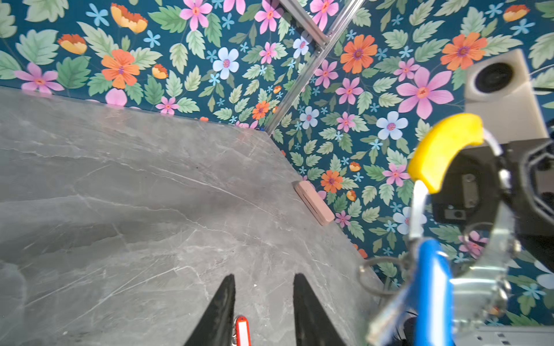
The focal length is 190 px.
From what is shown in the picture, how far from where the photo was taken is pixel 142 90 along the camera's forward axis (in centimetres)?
49.9

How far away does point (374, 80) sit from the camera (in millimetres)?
667

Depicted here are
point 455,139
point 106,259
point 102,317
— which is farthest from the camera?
point 106,259

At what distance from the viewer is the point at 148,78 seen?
1.608 feet

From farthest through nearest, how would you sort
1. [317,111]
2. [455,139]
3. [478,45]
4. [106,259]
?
[317,111], [478,45], [106,259], [455,139]

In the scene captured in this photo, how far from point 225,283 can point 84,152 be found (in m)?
0.408

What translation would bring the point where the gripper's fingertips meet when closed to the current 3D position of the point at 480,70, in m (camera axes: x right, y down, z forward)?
(0.187, -0.136, 0.074)

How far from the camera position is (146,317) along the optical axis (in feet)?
0.821

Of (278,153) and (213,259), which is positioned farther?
(278,153)

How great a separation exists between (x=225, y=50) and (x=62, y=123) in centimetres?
40.8

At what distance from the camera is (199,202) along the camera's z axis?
0.417 m

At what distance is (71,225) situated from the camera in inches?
10.53

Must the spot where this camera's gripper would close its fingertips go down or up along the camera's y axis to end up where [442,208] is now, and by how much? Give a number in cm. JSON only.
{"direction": "up", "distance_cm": 2.0}

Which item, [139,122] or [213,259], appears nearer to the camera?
[213,259]

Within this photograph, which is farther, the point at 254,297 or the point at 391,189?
the point at 391,189

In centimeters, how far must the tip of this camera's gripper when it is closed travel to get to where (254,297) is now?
30.1

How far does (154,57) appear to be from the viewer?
46.6 cm

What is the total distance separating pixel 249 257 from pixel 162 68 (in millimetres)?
481

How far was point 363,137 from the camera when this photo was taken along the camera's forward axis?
700mm

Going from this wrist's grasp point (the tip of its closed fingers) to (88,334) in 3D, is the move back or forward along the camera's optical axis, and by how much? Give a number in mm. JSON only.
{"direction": "forward", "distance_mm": 120}

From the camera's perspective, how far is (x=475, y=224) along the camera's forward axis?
16.4 centimetres

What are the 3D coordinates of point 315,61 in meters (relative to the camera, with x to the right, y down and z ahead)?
(0.197, -0.423, 0.769)

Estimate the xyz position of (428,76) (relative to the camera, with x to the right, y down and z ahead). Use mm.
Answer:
(487, -275, 577)

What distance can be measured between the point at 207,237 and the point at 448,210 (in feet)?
1.165

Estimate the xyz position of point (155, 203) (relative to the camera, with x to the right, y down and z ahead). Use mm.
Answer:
(-205, 48, 359)

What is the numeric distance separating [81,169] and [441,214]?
50.2 centimetres

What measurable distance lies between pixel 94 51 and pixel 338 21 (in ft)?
2.425
